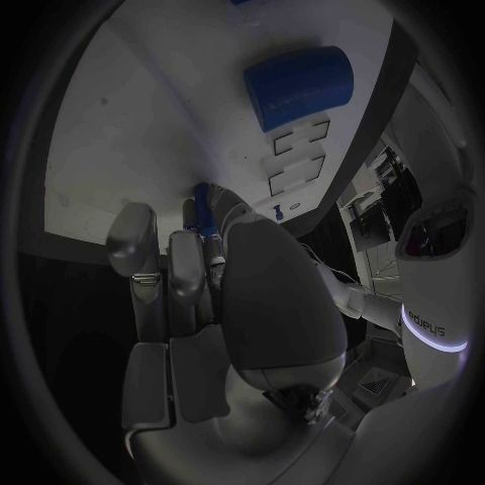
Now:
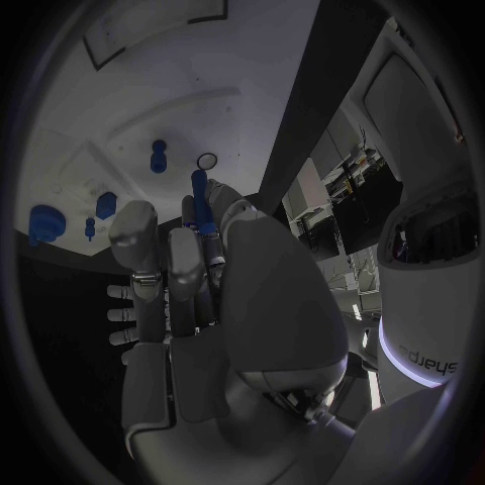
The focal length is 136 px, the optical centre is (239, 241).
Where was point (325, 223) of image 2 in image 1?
[375, 208]
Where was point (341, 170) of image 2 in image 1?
[384, 155]
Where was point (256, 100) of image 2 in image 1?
[321, 177]
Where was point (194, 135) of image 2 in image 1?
[292, 198]
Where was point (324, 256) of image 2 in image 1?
[376, 242]
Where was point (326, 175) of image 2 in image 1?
[372, 162]
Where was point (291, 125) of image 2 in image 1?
[338, 176]
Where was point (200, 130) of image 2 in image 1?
[296, 196]
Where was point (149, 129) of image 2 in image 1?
[274, 200]
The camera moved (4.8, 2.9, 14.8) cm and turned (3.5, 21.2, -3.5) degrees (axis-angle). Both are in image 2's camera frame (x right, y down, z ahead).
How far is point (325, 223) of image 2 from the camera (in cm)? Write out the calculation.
Same point in image 1: (375, 208)
Lens distortion: too large to triangulate
Estimated depth ≈ 133.3 cm
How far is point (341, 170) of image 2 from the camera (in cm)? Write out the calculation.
Same point in image 1: (384, 155)
Lens distortion: too large to triangulate
Estimated depth ≈ 78.9 cm
